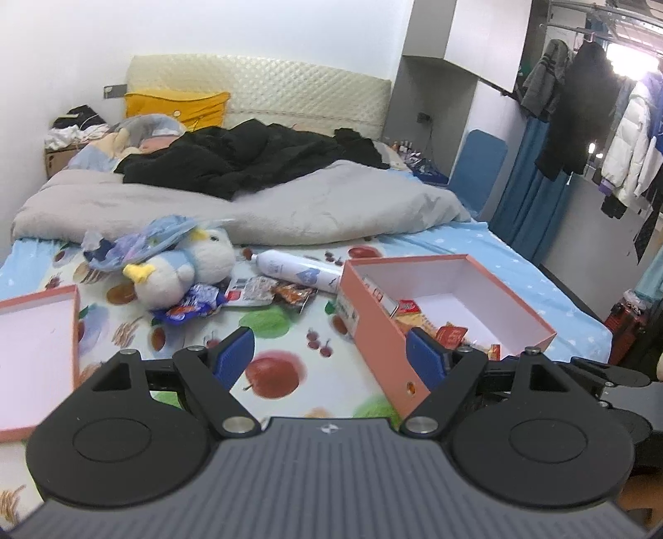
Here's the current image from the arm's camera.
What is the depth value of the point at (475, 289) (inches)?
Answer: Maybe 26.7 in.
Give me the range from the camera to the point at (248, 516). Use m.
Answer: 0.035 m.
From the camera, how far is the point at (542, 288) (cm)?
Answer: Somewhere near 87.4 cm.
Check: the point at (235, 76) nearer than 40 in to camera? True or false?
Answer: False
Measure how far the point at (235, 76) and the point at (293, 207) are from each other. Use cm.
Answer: Roughly 138.5 cm in a straight line.
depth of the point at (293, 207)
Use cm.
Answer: It's roughly 82.2 cm from the lens.
